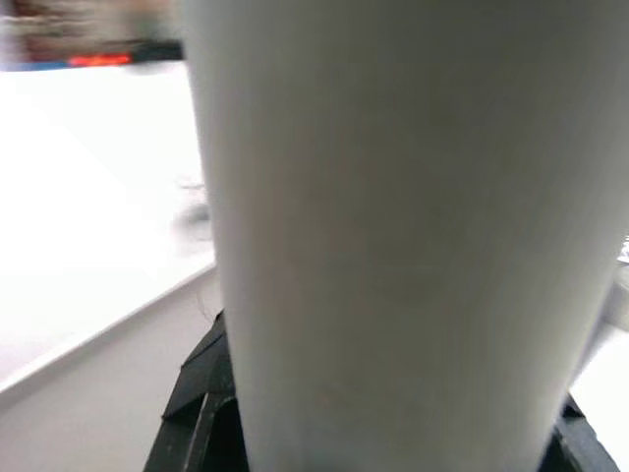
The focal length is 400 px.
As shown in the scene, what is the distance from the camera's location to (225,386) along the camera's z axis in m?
0.065

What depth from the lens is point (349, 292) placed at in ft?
0.146

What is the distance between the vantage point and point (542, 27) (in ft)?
0.110

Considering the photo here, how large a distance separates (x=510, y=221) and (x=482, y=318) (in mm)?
12

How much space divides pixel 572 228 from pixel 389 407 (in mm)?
30

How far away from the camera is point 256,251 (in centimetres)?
4.7

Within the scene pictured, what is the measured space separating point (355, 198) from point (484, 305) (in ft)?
0.063

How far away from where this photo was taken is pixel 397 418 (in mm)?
51

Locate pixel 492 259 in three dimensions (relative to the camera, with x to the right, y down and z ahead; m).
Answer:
(0.019, 0.003, 0.041)

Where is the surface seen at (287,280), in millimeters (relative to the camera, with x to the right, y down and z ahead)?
(-3, 6, 47)

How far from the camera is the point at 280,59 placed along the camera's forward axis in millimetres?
38

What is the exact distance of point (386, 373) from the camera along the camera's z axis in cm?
4.7

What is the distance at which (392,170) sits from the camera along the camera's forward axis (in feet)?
0.125

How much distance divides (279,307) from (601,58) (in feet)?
0.136

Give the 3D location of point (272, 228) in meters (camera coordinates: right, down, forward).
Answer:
(-0.004, 0.000, 0.045)

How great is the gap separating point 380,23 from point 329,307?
0.030 metres

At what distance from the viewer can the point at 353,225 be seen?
0.041m
